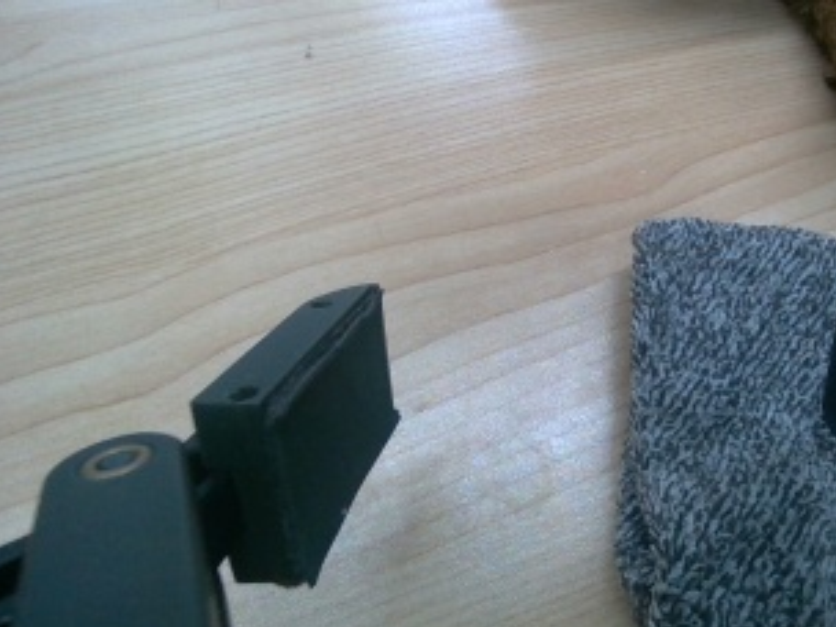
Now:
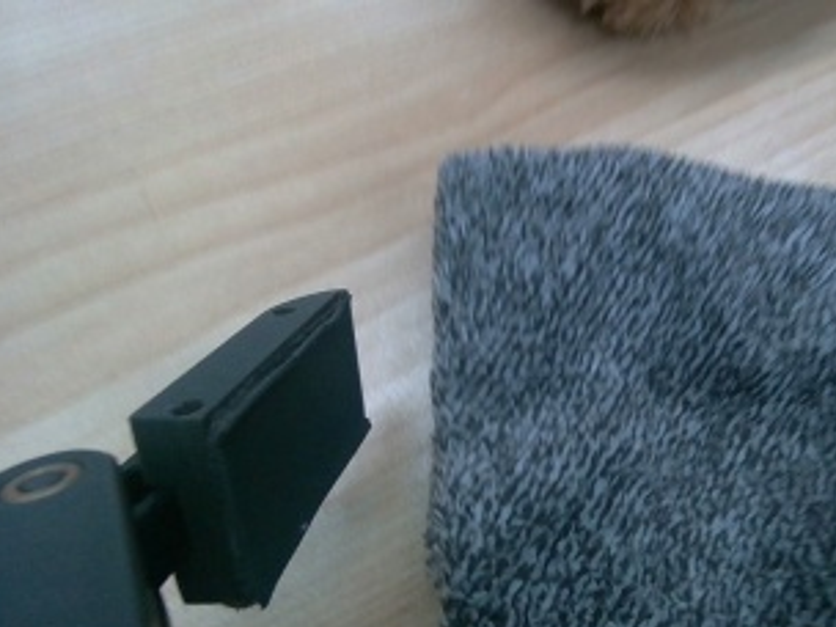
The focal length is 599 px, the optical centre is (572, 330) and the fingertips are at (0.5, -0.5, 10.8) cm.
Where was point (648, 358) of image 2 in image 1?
[814, 414]
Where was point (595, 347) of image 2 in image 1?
[770, 398]
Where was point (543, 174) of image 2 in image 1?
[730, 243]
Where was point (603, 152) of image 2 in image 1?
[780, 231]
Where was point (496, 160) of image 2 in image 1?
[690, 228]
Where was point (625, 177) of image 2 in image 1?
[801, 254]
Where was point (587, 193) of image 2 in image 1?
[768, 264]
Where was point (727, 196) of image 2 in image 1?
out of view
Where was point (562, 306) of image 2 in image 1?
[746, 358]
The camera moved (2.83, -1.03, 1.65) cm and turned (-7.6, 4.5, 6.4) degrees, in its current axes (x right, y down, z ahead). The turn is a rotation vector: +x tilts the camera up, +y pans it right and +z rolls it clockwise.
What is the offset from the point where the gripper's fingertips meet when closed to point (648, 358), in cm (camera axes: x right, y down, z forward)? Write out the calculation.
Same point in image 1: (814, 414)
Lens distortion: small
Corrected for the turn = (814, 414) rotated by (7.6, -4.5, -6.4) degrees = (763, 309)
Shift in x = 763 - 648 = 115 px
Pixels from centre = 763 - 572 = 191 px
Depth = (focal length · move right - pixels from centre · move ahead) / shift = (599 · 2.83 - 191 · 1.65) / 115 = (1695.17 - 315.15) / 115 = 1380.02 / 115 = 12.0 cm
Right of the camera = (x - centre x) · depth / focal length = (648 - 572) · 12.0 / 599 = 1.5 cm
Down from the camera = (y - centre y) · depth / focal length = (358 - 330) · 12.0 / 599 = 0.6 cm
From the fingertips = (right, down, depth) - fingertips = (1.5, 0.6, 12.0) - (0.5, -0.5, 10.8) = (1.0, 1.1, 1.2) cm
Is that point where the fingertips would close? maybe
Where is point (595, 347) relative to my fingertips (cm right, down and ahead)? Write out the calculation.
Same point in image 1: (770, 398)
Lens distortion: small
Corrected for the turn = (770, 398) rotated by (7.6, -4.5, -6.4) degrees = (720, 298)
Shift in x = 720 - 595 = 125 px
Pixels from centre = 720 - 572 = 148 px
Depth = (focal length · move right - pixels from centre · move ahead) / shift = (599 · 2.83 - 148 · 1.65) / 125 = (1695.17 - 244.2) / 125 = 1450.97 / 125 = 11.6 cm
Right of the camera = (x - centre x) · depth / focal length = (595 - 572) · 11.6 / 599 = 0.4 cm
Down from the camera = (y - centre y) · depth / focal length = (347 - 330) · 11.6 / 599 = 0.3 cm
From the fingertips = (right, down, depth) - fingertips = (0.4, 0.3, 11.6) - (0.5, -0.5, 10.8) = (-0.1, 0.8, 0.8) cm
Is that point where the fingertips would close? maybe
